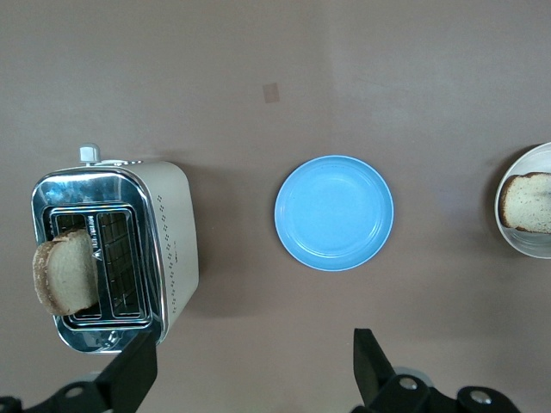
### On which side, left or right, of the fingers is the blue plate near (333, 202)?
right

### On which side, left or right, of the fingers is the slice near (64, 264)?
left

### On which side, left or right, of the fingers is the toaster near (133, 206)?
left

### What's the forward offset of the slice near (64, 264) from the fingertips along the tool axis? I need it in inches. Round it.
9 in

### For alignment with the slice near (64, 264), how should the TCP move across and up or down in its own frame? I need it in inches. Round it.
10 in left and 1 in down

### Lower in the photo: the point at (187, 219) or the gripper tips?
the gripper tips

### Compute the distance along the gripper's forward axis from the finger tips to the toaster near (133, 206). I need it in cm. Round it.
24 cm

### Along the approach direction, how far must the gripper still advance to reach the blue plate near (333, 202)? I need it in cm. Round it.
41 cm

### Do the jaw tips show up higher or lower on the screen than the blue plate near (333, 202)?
lower

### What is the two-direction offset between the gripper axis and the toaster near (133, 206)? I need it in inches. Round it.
7 in left and 2 in up

